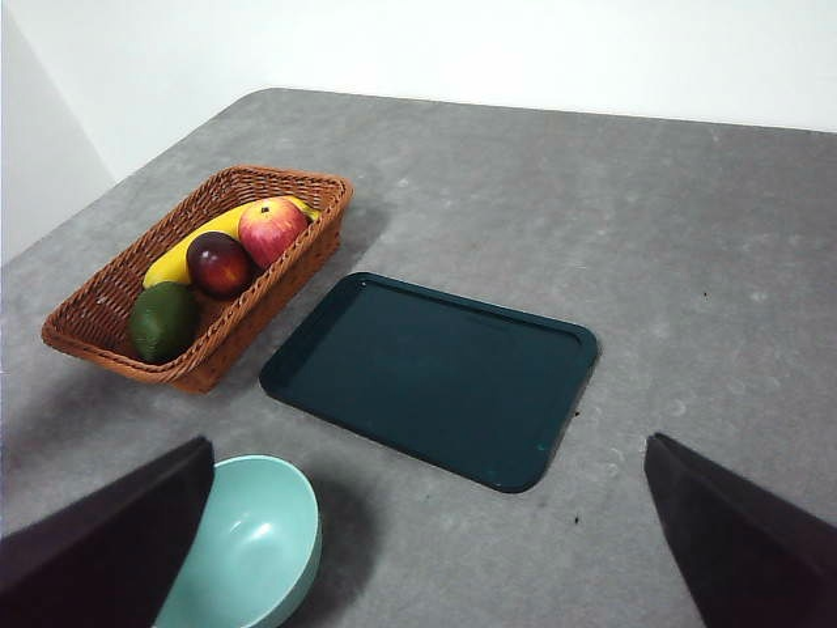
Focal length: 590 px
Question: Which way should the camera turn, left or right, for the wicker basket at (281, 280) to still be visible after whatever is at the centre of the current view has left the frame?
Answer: left

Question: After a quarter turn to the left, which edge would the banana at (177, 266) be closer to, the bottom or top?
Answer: bottom

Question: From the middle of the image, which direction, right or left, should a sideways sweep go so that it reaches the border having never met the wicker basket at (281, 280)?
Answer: right

